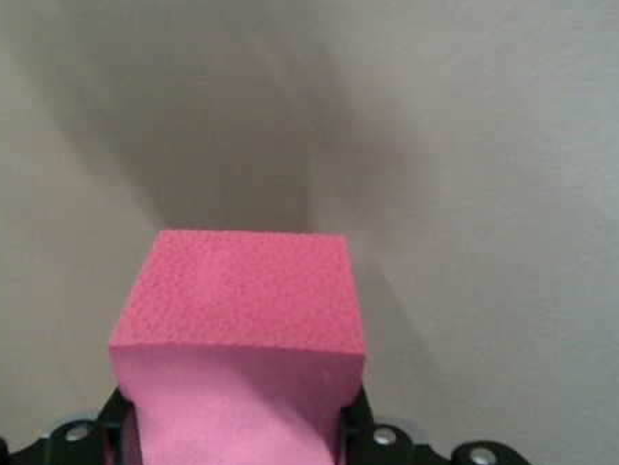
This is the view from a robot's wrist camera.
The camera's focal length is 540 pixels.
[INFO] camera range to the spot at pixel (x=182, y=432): 13.1 centimeters.
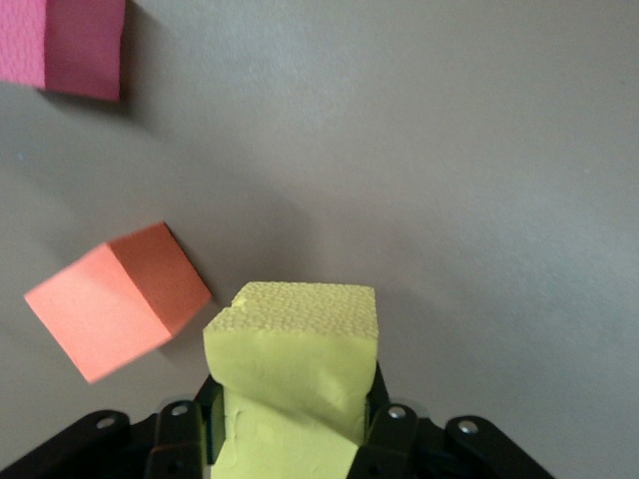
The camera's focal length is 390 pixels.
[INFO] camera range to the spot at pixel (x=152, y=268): 21.9 centimeters.
